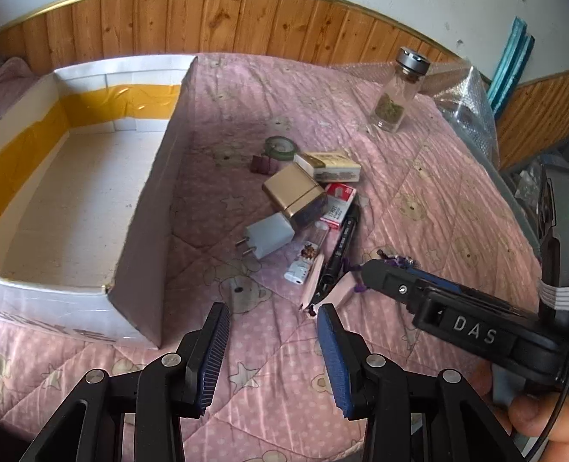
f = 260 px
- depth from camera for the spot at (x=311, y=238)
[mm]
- Approximately 289mm.
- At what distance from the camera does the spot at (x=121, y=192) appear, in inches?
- 10.4in or so.
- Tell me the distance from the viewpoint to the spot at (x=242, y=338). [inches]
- 8.3in from the camera.
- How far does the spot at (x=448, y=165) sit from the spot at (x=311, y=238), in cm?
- Straight line: 43.8cm.
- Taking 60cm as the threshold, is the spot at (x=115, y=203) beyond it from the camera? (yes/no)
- No
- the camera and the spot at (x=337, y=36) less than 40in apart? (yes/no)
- Yes
